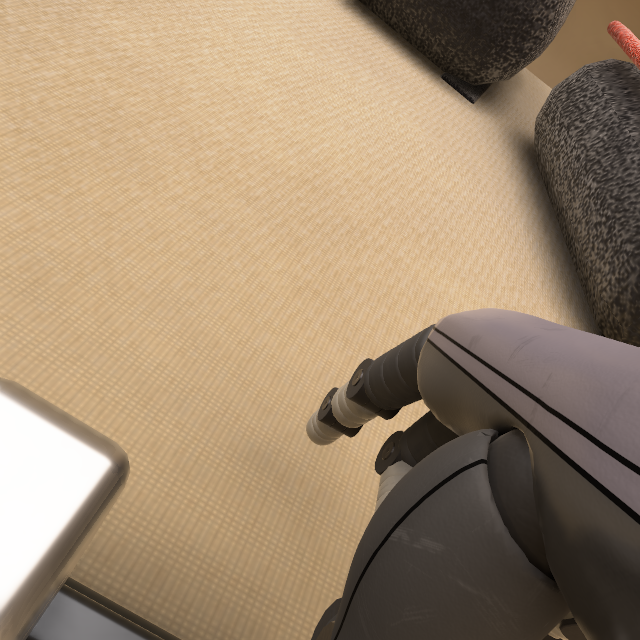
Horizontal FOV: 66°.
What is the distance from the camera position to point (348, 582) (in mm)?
86

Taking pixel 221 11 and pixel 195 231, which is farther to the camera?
pixel 221 11

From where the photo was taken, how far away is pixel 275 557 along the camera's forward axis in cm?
19.7

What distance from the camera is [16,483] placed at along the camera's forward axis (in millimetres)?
67

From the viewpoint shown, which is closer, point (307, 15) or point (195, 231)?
point (195, 231)

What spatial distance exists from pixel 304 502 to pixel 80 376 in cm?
10.8

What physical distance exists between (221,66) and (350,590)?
1.353 feet

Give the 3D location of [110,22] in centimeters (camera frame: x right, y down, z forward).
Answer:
(-15.2, -21.6, 35.8)

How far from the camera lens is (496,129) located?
2.165 ft

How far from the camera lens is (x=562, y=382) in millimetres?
70

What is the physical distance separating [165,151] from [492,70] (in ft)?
1.677

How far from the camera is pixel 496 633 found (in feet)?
0.226

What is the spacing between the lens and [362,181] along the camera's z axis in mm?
404

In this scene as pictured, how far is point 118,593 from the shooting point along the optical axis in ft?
0.542

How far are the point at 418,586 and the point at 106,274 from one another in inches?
8.20

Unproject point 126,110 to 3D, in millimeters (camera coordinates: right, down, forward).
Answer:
(-122, -132, 310)

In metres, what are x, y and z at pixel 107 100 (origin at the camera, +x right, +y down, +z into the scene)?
(-0.132, -0.136, 0.307)

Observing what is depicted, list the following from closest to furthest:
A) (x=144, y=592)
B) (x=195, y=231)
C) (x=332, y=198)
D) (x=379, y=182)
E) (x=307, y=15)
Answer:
(x=144, y=592) → (x=195, y=231) → (x=332, y=198) → (x=379, y=182) → (x=307, y=15)

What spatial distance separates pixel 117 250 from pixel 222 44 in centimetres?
26.8

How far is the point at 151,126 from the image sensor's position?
313 millimetres

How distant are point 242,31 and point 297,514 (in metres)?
0.430

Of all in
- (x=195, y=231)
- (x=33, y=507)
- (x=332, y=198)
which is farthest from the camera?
(x=332, y=198)

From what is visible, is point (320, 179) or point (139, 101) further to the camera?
point (320, 179)
